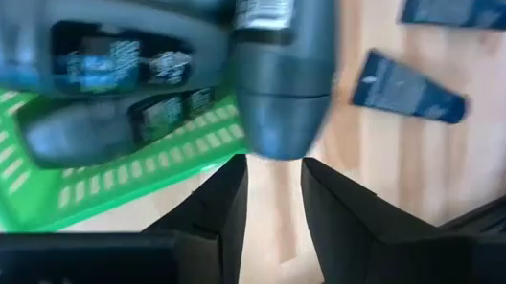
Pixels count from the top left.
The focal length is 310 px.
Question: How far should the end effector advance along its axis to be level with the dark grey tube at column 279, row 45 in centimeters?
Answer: 2.0

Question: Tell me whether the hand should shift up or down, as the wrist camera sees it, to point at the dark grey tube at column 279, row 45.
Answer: up

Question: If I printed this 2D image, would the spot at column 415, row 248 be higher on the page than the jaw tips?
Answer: no

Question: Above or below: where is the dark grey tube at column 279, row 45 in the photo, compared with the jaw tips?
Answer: above

